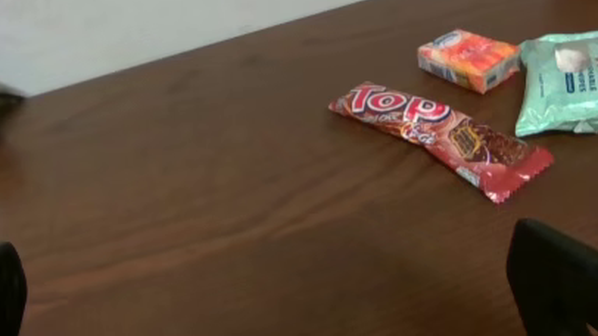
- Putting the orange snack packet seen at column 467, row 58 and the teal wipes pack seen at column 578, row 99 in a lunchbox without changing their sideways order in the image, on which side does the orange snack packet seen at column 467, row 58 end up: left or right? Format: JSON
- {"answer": "left"}
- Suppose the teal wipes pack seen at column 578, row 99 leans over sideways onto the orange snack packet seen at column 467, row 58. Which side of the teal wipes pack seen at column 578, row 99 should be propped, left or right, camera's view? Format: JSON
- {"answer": "left"}
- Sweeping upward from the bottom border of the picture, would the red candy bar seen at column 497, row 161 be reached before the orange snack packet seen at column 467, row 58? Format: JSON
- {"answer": "yes"}
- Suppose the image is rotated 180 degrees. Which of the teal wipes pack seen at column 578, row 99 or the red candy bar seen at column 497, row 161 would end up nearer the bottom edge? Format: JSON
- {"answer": "the teal wipes pack"}
